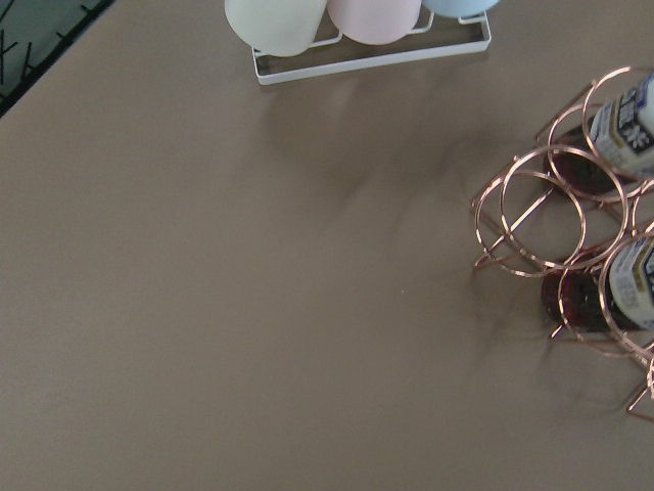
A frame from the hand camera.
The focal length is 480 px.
the depth at point (324, 401) in centimetres? Answer: 42.4
What margin of depth does point (504, 87) have over point (593, 475) in centimetres? Answer: 7.8
Point (595, 26) is how far from the camera in centimetres? Answer: 50.1
Point (593, 475) and point (324, 401): distance in centimetres? Answer: 24.0
Point (504, 87) from point (553, 277), distance in centimetres? Answer: 20.0
How far is point (553, 277) from where the picture was taken in centimetres? Answer: 43.5
Determine whether point (557, 208) is positioned at a distance of less than 100 centimeters from the camera. True or false? Answer: true
How far back from the lens is point (478, 130) in centimetres? Answer: 47.6
